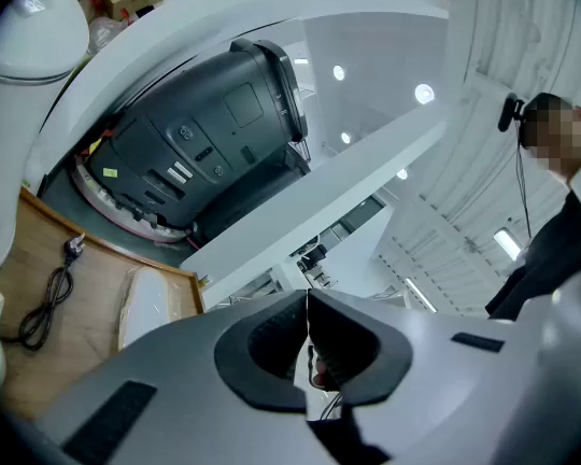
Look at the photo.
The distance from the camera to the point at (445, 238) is 1.95 meters.
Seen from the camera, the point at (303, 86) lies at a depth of 3.81 meters.
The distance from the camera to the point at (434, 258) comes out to 2.46 meters.
